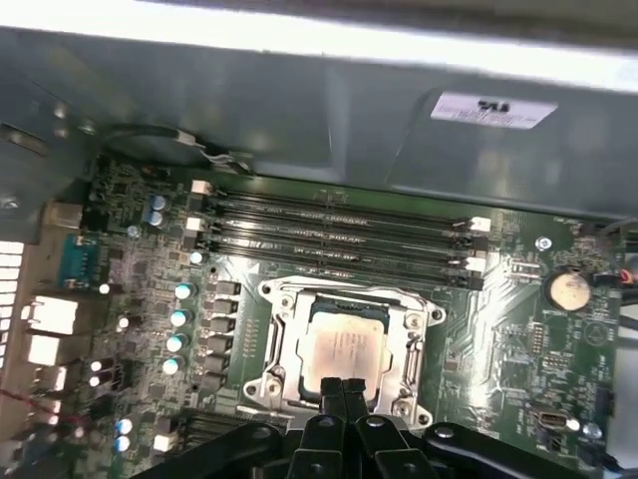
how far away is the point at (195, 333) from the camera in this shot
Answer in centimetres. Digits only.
22
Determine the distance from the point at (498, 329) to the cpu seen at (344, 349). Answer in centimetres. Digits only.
8
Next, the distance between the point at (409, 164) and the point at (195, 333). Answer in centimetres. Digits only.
15
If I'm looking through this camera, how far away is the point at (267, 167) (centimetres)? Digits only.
22
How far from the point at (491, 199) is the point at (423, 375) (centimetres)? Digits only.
10
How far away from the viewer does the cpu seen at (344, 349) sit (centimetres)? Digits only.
21
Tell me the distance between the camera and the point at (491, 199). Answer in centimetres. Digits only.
21
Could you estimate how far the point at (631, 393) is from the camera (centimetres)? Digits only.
22
